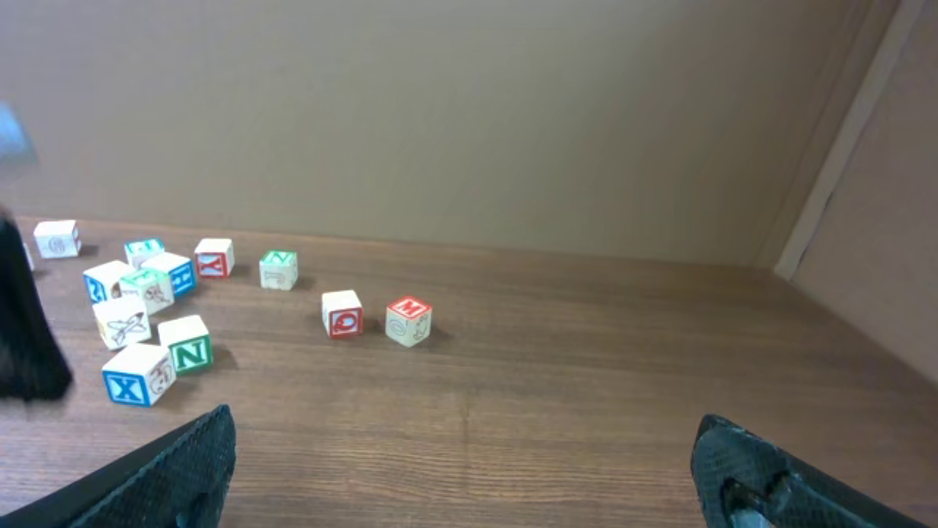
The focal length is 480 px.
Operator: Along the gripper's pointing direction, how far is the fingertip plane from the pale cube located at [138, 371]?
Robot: 18.5 cm.
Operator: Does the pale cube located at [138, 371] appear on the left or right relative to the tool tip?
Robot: Left.
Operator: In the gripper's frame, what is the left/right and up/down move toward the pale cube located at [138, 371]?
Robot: Left 22.1 cm, down 12.8 cm.
